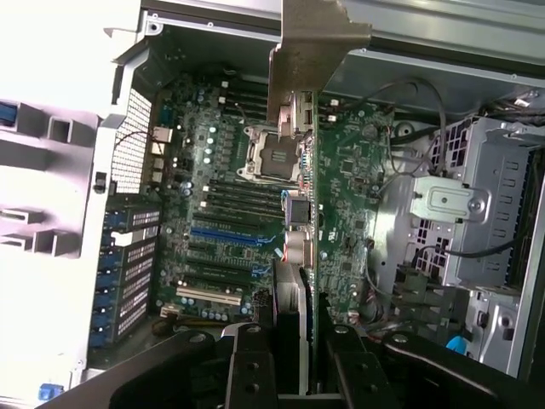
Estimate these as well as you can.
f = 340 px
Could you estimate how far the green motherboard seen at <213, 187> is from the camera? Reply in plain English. It's roughly 44.6 centimeters from the lens.
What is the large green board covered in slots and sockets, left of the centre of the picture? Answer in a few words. A computer motherboard
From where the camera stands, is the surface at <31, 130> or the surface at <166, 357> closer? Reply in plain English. the surface at <166, 357>
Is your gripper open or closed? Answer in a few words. Closed on an object
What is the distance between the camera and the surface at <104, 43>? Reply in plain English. 46.1 centimeters or so.
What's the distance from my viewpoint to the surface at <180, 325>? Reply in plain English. Close to 42.4 centimeters.
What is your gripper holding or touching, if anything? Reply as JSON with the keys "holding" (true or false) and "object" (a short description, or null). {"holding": true, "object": "computer expansion card with a metal bracket"}
